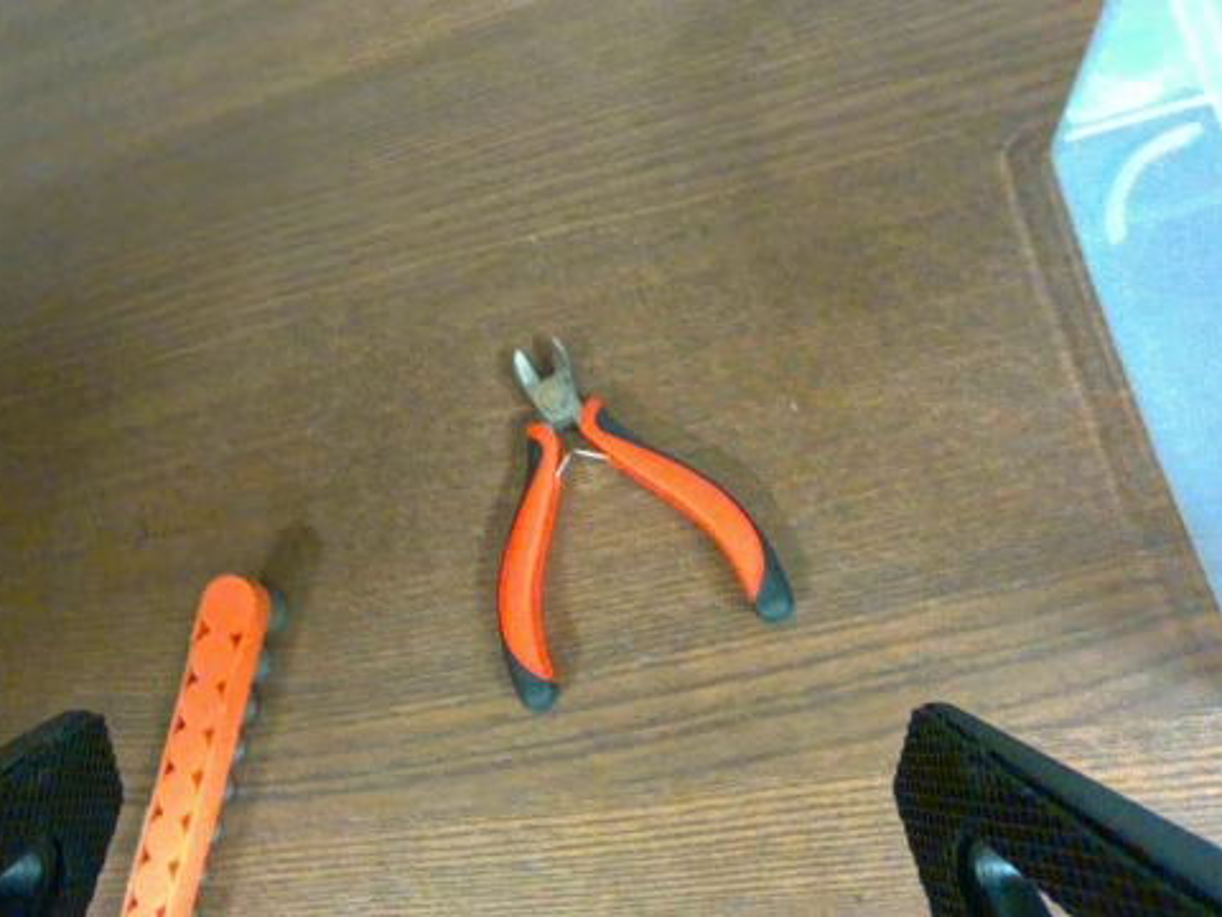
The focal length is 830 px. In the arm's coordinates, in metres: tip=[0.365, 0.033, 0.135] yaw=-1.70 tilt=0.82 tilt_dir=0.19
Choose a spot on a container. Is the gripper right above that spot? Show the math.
Container: pixel (1187, 138)
Where the gripper would land: (674, 741)
Error right in the picture: about 0.114 m
Error up in the picture: about 0.114 m
Picture right, in the arm's axes = (cos(yaw), sin(yaw)) = (cos(-1.70), sin(-1.70)) = (-0.129, -0.992)
Picture up, in the arm's axes = (-sin(yaw), cos(yaw)) = (0.992, -0.129)
Move = error right * picture right + error up * picture up = 0.114 * (-0.129, -0.992) + 0.114 * (0.992, -0.129) = (0.098, -0.128) m
Goal = tip + move = (0.365, 0.033) + (0.098, -0.128) = (0.463, -0.095) m
Distance to move = sqrt(0.098^2 + (-0.128)^2) = 0.161 m
Lined up (within 0.02 m)? 0.161 >= 0.02, so no
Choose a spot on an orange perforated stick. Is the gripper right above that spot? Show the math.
Orange perforated stick: pixel (238, 612)
Where the gripper would land: (674, 741)
Error right in the picture: about -0.128 m
Error up in the picture: about 0.036 m
Picture right, in the arm's axes = (cos(yaw), sin(yaw)) = (cos(-1.70), sin(-1.70)) = (-0.129, -0.992)
Picture up, in the arm's axes = (-sin(yaw), cos(yaw)) = (0.992, -0.129)
Move = error right * picture right + error up * picture up = -0.128 * (-0.129, -0.992) + 0.036 * (0.992, -0.129) = (0.052, 0.122) m
Goal = tip + move = (0.365, 0.033) + (0.052, 0.122) = (0.417, 0.155) m
Distance to move = sqrt(0.052^2 + 0.122^2) = 0.133 m
Lined up (within 0.02 m)? 0.133 >= 0.02, so no
